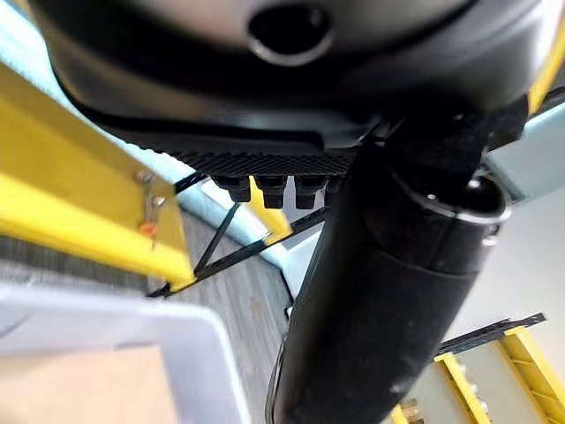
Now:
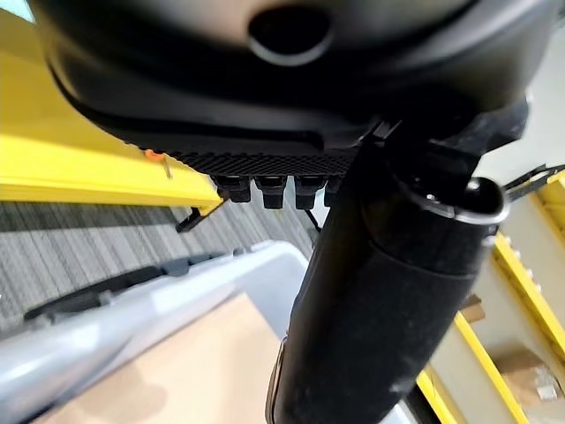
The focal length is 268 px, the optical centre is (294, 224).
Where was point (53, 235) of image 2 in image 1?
[32, 272]
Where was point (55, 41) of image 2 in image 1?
on the gripper
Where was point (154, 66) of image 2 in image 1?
on the gripper
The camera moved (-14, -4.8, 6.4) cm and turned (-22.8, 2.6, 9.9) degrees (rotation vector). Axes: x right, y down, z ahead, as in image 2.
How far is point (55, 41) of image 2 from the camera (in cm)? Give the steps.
Same point in image 1: it moves with the camera, so can't triangulate
Depth by eye: about 4.7 cm
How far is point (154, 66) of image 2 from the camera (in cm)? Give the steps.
Same point in image 1: it moves with the camera, so can't triangulate
Depth by eye: about 5.0 cm
